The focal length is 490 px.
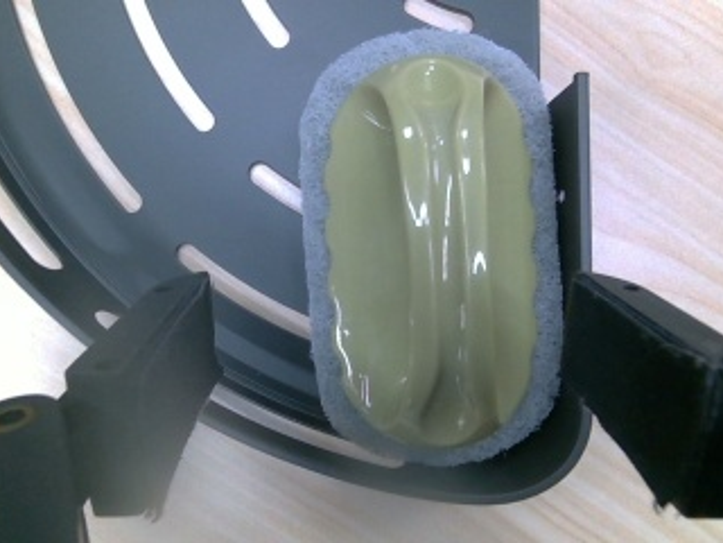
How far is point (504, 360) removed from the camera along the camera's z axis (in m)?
0.143

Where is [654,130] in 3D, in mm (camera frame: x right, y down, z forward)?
(103, -50, 175)

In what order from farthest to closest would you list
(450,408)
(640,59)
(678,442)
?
1. (640,59)
2. (450,408)
3. (678,442)

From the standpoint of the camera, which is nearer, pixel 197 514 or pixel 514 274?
pixel 514 274

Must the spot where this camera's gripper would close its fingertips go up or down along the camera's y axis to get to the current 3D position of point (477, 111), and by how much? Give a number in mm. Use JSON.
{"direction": "up", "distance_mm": 51}

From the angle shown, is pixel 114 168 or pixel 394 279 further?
pixel 114 168

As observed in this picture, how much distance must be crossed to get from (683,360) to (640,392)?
0.011m

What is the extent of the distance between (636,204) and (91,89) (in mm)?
203

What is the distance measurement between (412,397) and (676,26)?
0.157 m

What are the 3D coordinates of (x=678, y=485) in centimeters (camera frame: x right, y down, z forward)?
(4.5, 3.0, 7.1)

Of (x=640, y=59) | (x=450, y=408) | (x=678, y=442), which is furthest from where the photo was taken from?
(x=640, y=59)

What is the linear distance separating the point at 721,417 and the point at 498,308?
0.256 ft

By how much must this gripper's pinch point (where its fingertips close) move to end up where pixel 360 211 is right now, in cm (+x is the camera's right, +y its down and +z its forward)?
(-0.5, -2.4, 3.3)

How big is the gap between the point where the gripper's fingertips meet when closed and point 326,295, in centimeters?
4.3

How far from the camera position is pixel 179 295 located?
87 mm

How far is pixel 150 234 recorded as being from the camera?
0.180 m

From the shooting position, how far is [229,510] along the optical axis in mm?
187

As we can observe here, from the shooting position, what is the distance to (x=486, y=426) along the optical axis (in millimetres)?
143

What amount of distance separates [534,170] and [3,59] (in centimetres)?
19.4

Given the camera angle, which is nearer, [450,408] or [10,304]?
[450,408]

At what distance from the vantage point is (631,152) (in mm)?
176

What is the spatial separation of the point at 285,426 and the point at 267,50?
0.453 feet

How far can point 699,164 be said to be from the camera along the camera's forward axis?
6.92 inches

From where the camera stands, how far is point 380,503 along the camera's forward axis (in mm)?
185

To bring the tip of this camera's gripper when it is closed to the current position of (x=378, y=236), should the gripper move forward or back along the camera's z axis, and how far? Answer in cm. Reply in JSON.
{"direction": "forward", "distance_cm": 3.1}

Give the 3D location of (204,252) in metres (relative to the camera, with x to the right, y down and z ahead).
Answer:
(-0.058, -0.007, 0.181)

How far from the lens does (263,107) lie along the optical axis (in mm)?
178
